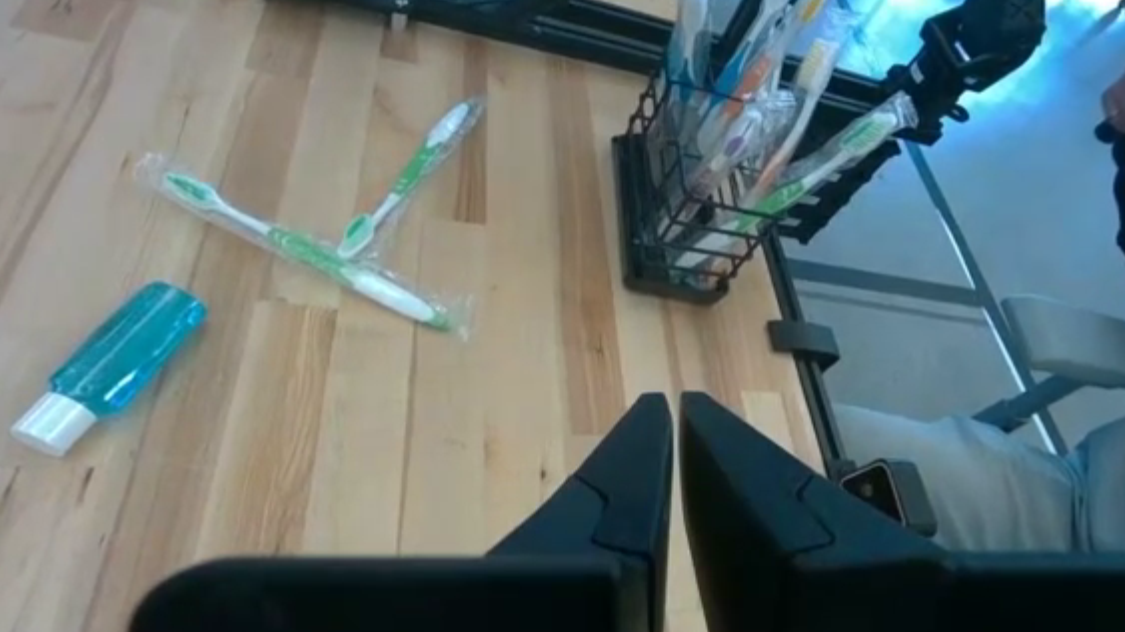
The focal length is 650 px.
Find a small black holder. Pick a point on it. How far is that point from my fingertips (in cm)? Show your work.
Where the fingertips would meet: pixel (679, 405), depth ≈ 11.0 cm
Small black holder: pixel (692, 235), depth ≈ 43.0 cm
Forward = object depth − fingertip depth = 43.0 − 11.0 = 32.0 cm
Right of the fingertips ≈ 3.8 cm
Down from the fingertips ≈ -5.7 cm
Distance = √(forward² + right² + down²) = √(32.0² + 3.8² + (-5.7)²) = 32.7 cm
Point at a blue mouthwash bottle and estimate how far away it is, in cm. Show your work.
Location: (128, 347)
Edges: (82, 346), (135, 395)
Apparent size = √((135 − 82)² + (395 − 346)²) = 72 px
True size ≈ 3.3 cm
Depth = focal length × true size ÷ apparent size = 650 × 3.3 ÷ 72 = 29.8 cm
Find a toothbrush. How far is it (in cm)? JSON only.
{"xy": [444, 137], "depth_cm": 47.7}
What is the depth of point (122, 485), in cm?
29.5
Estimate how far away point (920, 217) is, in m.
2.190
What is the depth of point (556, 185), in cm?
49.9
